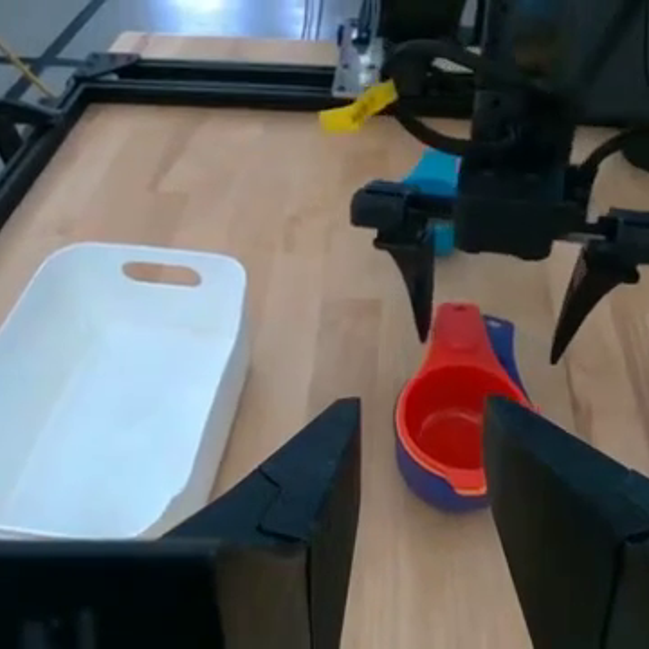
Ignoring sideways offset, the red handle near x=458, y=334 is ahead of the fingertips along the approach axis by 0.267 m.
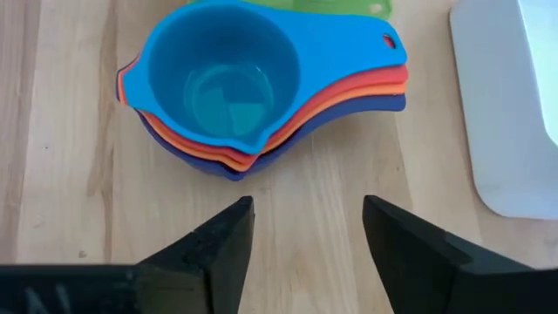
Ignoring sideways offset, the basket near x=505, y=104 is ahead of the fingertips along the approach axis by 0.074 m.
